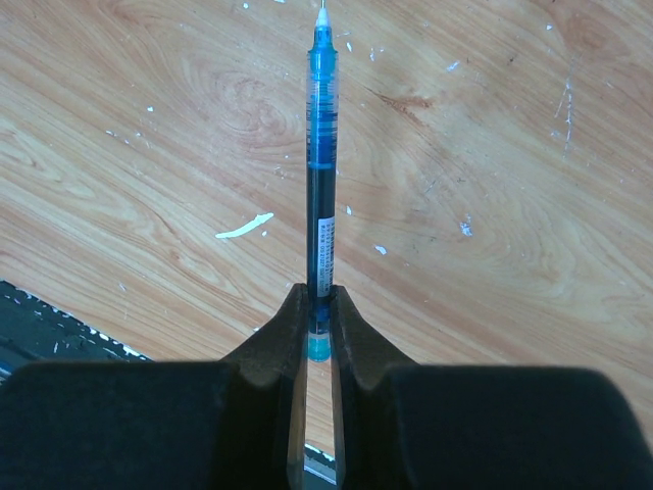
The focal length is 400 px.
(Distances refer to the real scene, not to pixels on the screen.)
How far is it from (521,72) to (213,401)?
18.8 centimetres

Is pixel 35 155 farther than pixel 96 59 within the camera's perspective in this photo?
Yes

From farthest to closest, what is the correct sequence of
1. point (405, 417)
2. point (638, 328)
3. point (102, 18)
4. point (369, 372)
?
point (638, 328) > point (102, 18) > point (369, 372) > point (405, 417)

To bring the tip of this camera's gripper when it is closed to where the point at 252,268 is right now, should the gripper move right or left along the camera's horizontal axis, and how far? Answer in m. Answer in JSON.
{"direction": "left", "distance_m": 0.032}

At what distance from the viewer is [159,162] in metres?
0.201

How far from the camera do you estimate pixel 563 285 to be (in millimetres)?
199

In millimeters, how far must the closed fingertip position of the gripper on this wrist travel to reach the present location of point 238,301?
86

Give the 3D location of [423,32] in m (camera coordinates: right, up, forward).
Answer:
(0.043, 0.090, 0.168)

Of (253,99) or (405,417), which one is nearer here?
(405,417)

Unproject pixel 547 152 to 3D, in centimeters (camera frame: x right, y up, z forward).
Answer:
(10.2, 4.1, 17.9)

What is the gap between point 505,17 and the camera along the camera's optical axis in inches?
6.42

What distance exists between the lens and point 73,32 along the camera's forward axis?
0.603ft

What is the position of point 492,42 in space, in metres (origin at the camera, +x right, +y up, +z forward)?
(0.072, 0.085, 0.167)

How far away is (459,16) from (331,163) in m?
0.098

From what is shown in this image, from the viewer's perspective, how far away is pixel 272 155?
0.193m

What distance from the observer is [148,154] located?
0.200 meters

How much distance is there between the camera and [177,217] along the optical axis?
0.689 feet

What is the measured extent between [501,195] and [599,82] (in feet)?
0.198

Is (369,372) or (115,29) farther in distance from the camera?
(115,29)

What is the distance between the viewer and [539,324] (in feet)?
0.683

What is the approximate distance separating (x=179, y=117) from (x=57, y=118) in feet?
0.212

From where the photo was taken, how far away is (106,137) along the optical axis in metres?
0.199

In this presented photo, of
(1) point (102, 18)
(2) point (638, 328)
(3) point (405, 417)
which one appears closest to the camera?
(3) point (405, 417)

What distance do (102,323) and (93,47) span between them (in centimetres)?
15.3

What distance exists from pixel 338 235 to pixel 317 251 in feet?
0.233

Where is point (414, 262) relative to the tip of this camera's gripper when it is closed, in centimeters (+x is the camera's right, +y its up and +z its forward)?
(5.3, 0.9, 5.5)

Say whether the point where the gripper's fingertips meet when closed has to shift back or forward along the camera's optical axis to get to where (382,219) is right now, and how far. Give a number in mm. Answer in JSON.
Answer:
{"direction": "forward", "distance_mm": 49}
